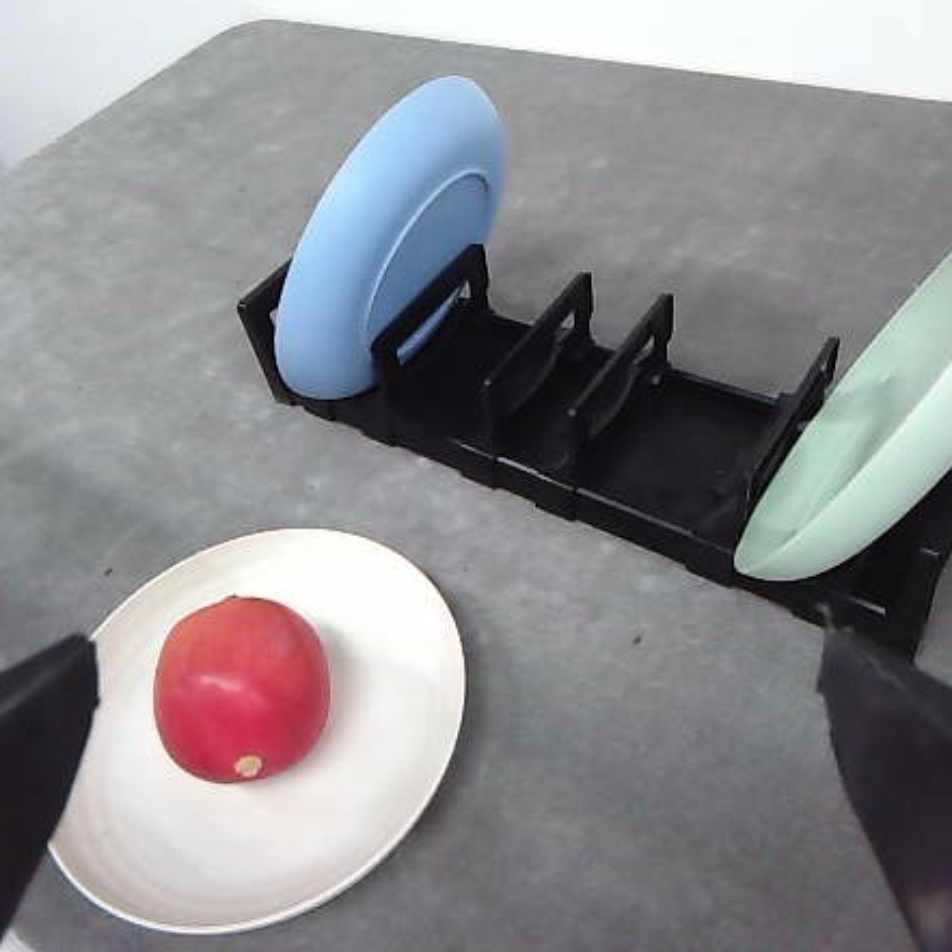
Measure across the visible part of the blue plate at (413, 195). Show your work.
Physical size ≈ 18.5 cm
Edges: (281, 372), (490, 102)
Size in the image = √((490 - 281)² + (372 - 102)²) = 341 px
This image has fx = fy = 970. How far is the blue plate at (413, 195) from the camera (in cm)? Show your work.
Distance = focal length · physical size / size in the image = 970 · 18.5 / 341 = 52.6 cm
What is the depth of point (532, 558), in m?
0.513
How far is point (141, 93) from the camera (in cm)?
101.5
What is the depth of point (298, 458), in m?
0.595
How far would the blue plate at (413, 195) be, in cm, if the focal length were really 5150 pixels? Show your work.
Distance = focal length · physical size / size in the image = 5150 · 18.5 / 341 = 279.4 cm
